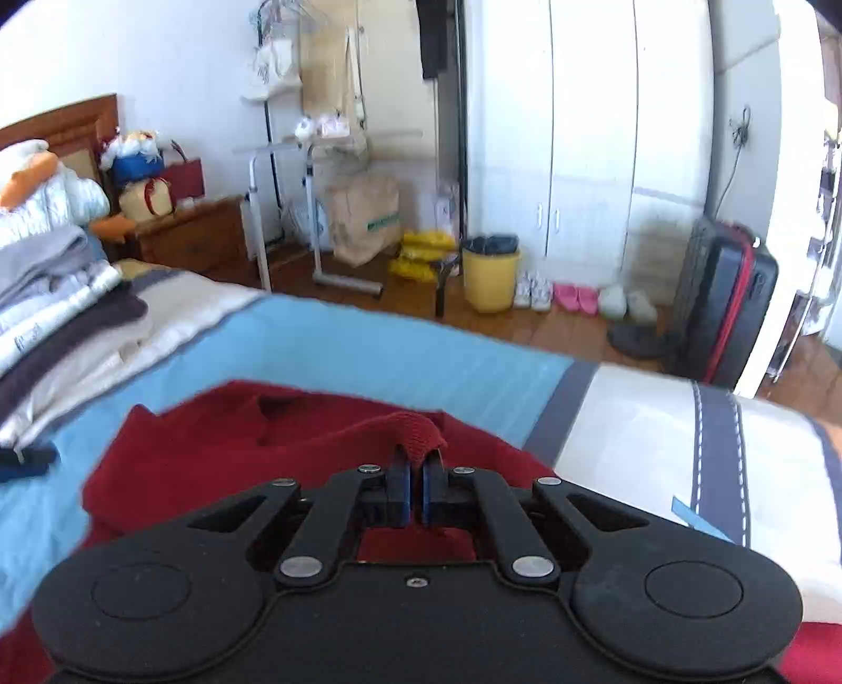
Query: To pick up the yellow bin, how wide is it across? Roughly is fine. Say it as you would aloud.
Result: Nineteen centimetres.
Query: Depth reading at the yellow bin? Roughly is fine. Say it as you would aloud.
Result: One hundred thirty-eight centimetres.
